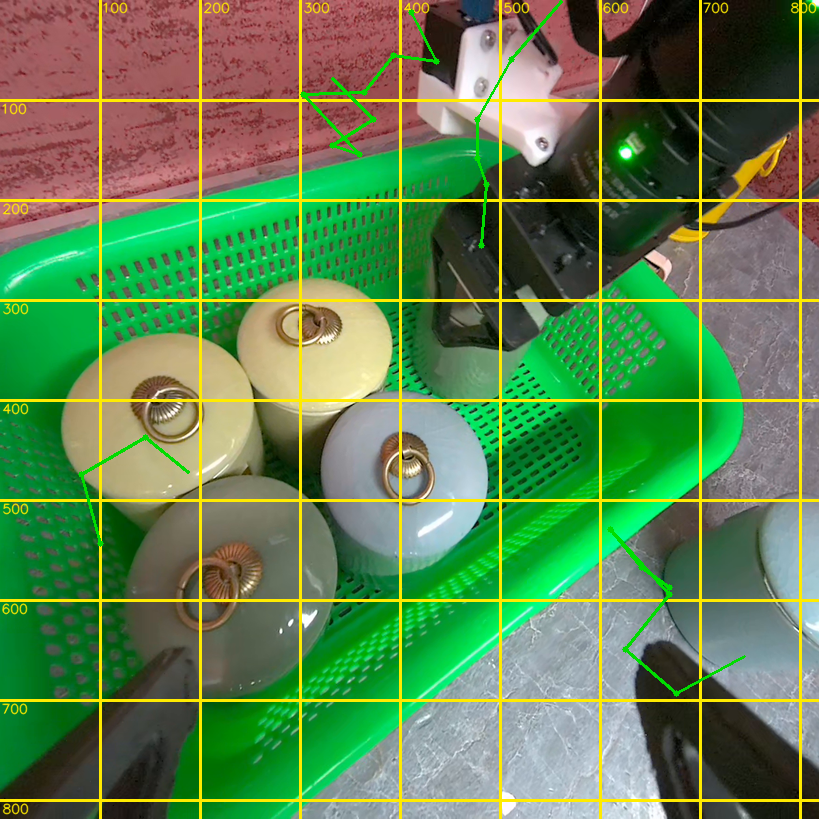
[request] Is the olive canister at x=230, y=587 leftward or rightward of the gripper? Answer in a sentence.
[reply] To center on the olive canister at x=230, y=587, the arm must translate left.
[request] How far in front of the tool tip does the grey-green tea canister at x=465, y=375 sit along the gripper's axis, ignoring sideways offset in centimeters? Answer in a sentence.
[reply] In the gripper's forward direction, the gap from the tips to the grey-green tea canister at x=465, y=375 measures 22.9 centimeters.
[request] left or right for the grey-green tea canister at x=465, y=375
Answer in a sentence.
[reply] In the photo, the grey-green tea canister at x=465, y=375 is found to the right of the gripper.
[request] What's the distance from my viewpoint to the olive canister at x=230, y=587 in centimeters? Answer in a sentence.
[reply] The estimated depth of the olive canister at x=230, y=587 from the camera is 17.4 centimeters.
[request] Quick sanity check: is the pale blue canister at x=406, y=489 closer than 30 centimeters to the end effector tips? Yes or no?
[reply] yes
